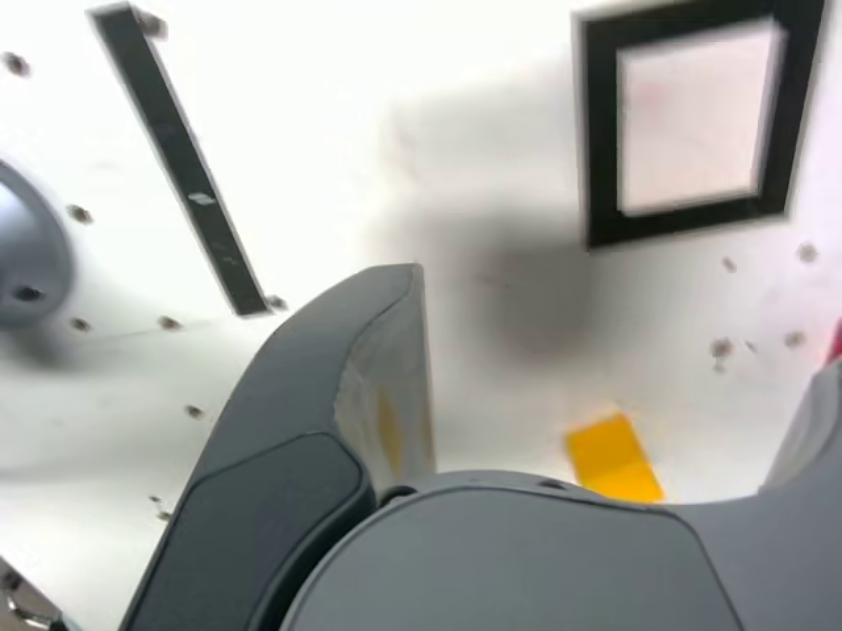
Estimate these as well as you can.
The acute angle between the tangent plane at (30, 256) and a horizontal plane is 20°.
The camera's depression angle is 57°.
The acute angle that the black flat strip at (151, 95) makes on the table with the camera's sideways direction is 78°.
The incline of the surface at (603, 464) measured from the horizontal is 88°.
